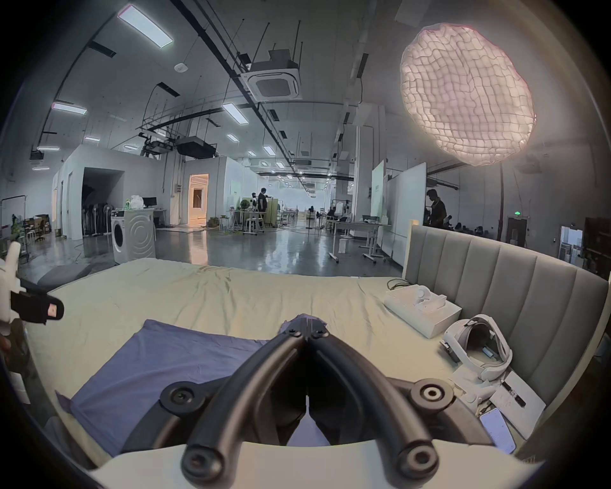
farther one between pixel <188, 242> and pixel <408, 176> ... pixel <188, 242>
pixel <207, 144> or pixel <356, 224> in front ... pixel <356, 224>
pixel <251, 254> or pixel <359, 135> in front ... pixel <251, 254>
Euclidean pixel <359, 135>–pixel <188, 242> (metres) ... 6.39
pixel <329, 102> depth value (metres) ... 5.03
